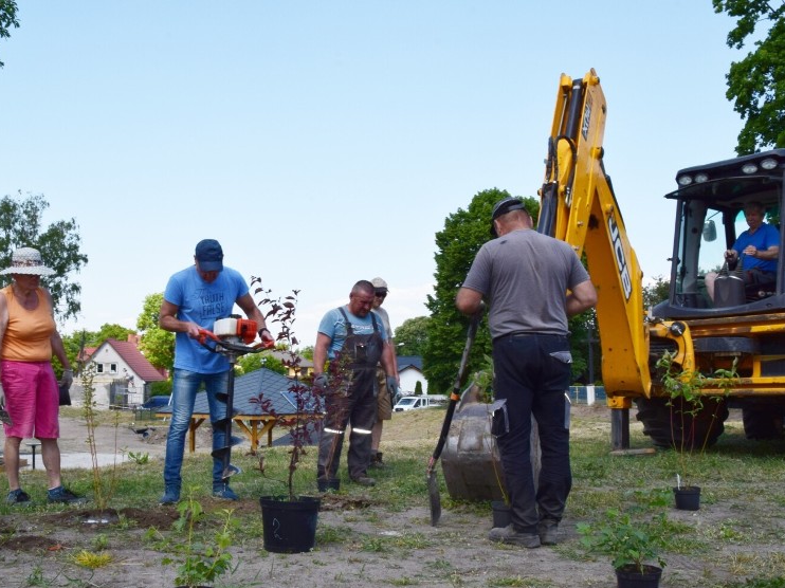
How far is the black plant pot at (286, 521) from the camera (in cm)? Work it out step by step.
Edges: (260, 505), (320, 505)
Actual size ≈ 30.7 cm
Size in pixels = 320 - 260 = 60 px
Focal length ≈ 940 px
Depth = focal length · actual size / size in pixels = 940 · 30.7 / 60 = 481.0 cm
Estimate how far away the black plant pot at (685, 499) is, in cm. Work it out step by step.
Edges: (674, 498), (700, 498)
Actual size ≈ 17.7 cm
Size in pixels = 700 - 674 = 26 px
Depth = focal length · actual size / size in pixels = 940 · 17.7 / 26 = 639.9 cm
